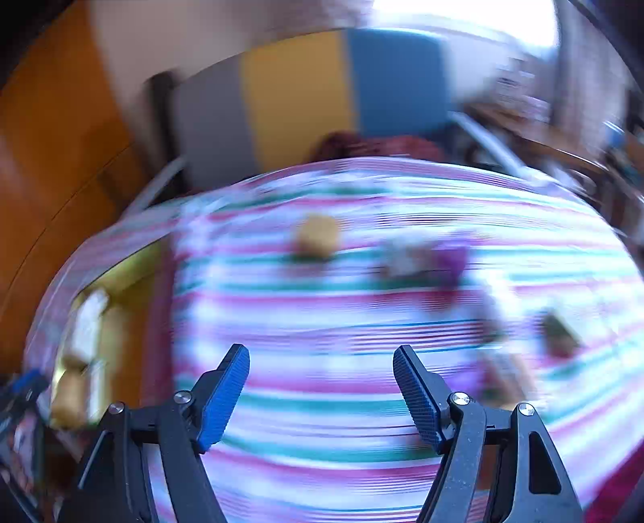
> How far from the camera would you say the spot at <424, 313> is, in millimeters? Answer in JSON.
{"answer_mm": 243}
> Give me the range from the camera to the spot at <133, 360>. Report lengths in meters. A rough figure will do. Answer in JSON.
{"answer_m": 0.26}
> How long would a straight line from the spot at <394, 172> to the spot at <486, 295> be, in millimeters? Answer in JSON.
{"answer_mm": 276}
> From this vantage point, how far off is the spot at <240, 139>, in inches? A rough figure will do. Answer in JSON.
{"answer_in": 32}
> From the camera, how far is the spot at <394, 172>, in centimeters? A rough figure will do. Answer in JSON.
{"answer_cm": 39}
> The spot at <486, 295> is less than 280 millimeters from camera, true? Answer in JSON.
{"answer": true}
